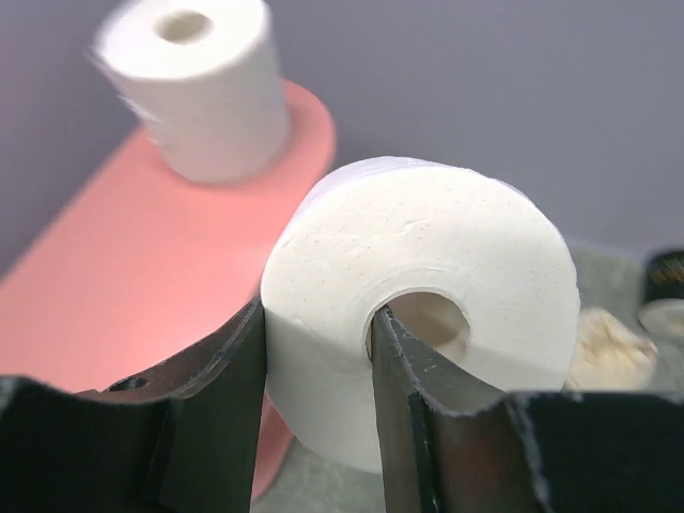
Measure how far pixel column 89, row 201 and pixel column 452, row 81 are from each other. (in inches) 17.3 in
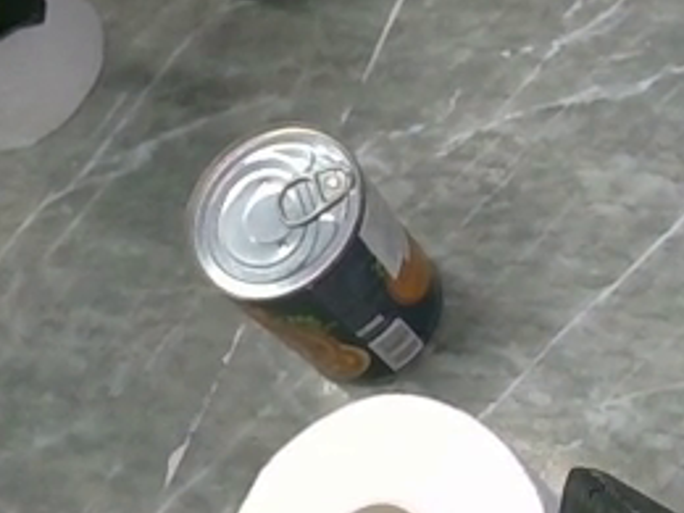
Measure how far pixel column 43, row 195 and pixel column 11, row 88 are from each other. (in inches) 2.5 in
